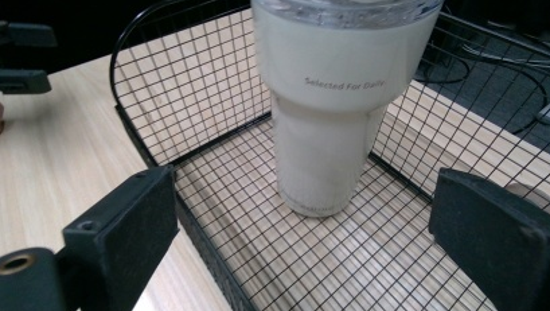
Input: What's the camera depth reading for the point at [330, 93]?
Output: Measured from the camera, the point at [330, 93] is 0.151 m away.
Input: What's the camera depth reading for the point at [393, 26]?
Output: Measured from the camera, the point at [393, 26] is 0.129 m away.
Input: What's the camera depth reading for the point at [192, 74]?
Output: Measured from the camera, the point at [192, 74] is 0.446 m away.
